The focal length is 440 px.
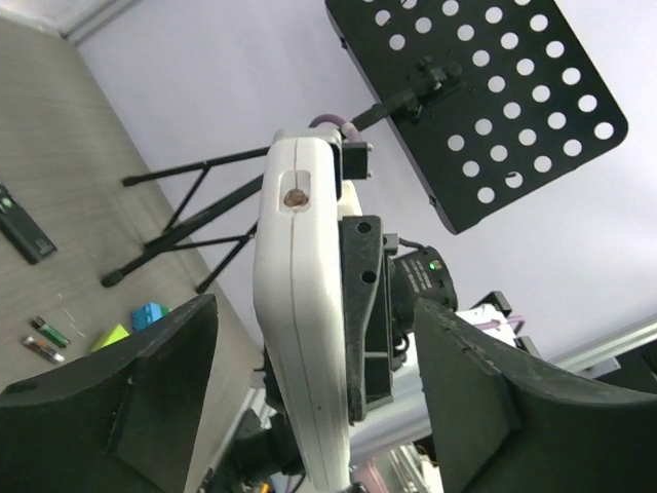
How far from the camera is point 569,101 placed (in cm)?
60.6

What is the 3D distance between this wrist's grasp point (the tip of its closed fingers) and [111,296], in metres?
0.52

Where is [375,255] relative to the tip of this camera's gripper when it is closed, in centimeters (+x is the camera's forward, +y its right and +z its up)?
(8.8, 3.0, 1.4)

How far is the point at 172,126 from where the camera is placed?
85.4 centimetres

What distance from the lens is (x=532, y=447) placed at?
0.07 metres

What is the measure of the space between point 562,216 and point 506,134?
12.19 inches

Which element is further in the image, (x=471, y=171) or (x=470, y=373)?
(x=471, y=171)

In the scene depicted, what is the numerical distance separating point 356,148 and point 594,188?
29.18 inches

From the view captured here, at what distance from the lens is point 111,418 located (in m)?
0.07

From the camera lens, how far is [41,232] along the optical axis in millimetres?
505

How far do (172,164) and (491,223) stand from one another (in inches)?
24.79

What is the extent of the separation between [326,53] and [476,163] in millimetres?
371

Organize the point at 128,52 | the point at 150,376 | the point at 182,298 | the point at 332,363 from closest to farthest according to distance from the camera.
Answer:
the point at 150,376
the point at 332,363
the point at 182,298
the point at 128,52

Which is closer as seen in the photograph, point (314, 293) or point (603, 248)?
point (314, 293)

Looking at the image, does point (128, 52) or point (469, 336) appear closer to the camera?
point (469, 336)

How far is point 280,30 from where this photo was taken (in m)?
0.81

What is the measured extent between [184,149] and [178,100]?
9.3 cm

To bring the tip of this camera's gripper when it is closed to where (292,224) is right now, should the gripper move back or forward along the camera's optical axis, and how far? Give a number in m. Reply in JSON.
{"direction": "back", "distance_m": 0.049}

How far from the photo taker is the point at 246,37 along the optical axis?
82.0 centimetres

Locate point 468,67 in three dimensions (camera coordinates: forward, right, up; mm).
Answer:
(629, 198, 254)

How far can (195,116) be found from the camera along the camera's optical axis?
850 mm

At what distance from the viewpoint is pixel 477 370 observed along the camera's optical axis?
86mm

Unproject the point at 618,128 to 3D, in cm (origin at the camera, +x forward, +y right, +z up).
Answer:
(59.6, 38.9, 15.8)

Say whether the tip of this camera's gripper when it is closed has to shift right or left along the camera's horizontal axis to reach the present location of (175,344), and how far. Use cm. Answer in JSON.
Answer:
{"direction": "left", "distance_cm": 3.1}

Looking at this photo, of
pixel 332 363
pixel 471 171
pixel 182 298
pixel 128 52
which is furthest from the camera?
pixel 128 52

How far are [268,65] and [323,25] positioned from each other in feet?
0.41

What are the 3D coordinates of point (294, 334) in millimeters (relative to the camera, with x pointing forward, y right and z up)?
(102, -8, -20)
